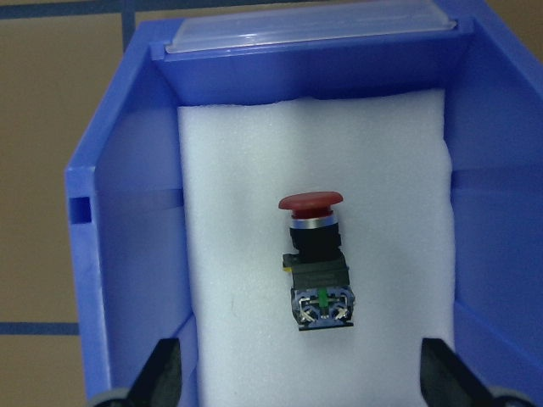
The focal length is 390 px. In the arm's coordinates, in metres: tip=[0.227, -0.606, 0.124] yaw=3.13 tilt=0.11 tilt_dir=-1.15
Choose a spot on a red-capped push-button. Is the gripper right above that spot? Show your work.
Red-capped push-button: pixel (308, 205)
Spot straight below the gripper: (301, 301)
Offset right in the image ≈ 0.004 m
Offset up in the image ≈ 0.056 m
Image right, in the arm's axes = (cos(yaw), sin(yaw)) = (cos(3.13), sin(3.13)) = (-1.000, 0.012)
Image up, in the arm's axes = (-sin(yaw), cos(yaw)) = (-0.012, -1.000)
Move = offset right * image right + offset up * image up = 0.004 * (-1.000, 0.012) + 0.056 * (-0.012, -1.000) = (-0.005, -0.056) m
Target = tip + move = (0.227, -0.606) + (-0.005, -0.056) = (0.222, -0.662) m
Distance to move = sqrt((-0.005)^2 + (-0.056)^2) = 0.056 m
Lined up (within 0.02 m)? 0.056 >= 0.02, so no
